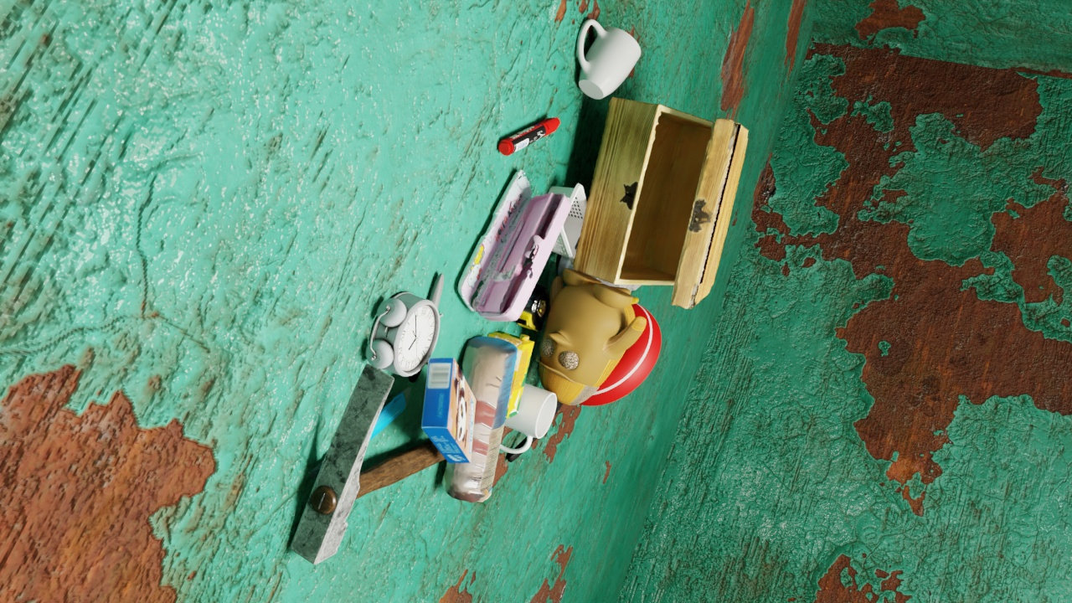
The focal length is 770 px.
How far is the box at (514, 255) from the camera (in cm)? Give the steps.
Edges: (553, 192), (486, 319)
Physical size parallel to the image plane ≈ 19.3 cm
Size in the image = √((553 − 486)² + (319 − 192)²) = 144 px
Depth = focal length × physical size / size in the image = 770 × 19.3 / 144 = 103.2 cm
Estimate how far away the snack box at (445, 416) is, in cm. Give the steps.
Edges: (453, 358), (444, 458)
Physical size parallel to the image plane ≈ 12.3 cm
Size in the image = √((453 − 444)² + (458 − 358)²) = 100 px
Depth = focal length × physical size / size in the image = 770 × 12.3 / 100 = 94.7 cm
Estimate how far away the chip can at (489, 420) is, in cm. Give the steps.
Edges: (492, 337), (465, 501)
Physical size parallel to the image plane ≈ 23.5 cm
Size in the image = √((492 − 465)² + (501 − 337)²) = 166 px
Depth = focal length × physical size / size in the image = 770 × 23.5 / 166 = 109.0 cm
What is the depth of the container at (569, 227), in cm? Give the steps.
Edges: (567, 187), (571, 261)
Physical size parallel to the image plane ≈ 11.7 cm
Size in the image = √((571 − 567)² + (261 − 187)²) = 74 px
Depth = focal length × physical size / size in the image = 770 × 11.7 / 74 = 121.7 cm
